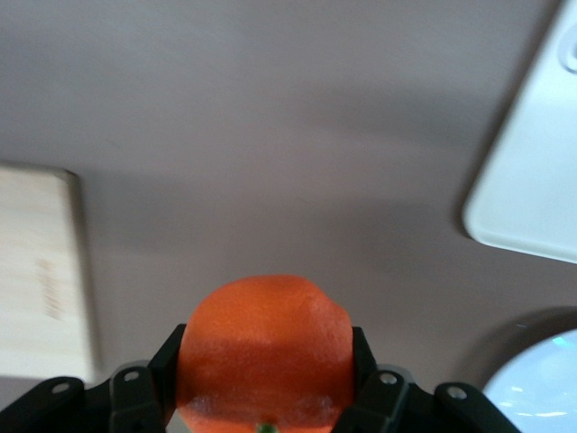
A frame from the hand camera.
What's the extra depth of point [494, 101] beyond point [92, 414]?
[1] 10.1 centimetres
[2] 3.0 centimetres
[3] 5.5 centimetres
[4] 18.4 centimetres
[4] 18.4 centimetres
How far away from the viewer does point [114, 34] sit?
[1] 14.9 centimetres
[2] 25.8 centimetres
[2] 25.8 centimetres
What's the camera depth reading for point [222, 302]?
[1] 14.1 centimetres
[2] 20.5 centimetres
[1] 14.1 centimetres
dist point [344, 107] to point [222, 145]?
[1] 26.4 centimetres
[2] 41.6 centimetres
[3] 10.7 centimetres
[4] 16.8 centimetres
[3] 10.7 centimetres
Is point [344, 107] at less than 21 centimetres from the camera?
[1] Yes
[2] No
[2] No
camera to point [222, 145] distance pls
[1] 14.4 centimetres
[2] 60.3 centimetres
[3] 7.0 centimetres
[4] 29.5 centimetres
[4] 29.5 centimetres
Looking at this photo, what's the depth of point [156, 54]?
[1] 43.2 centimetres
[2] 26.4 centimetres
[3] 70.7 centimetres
[2] 26.4 centimetres
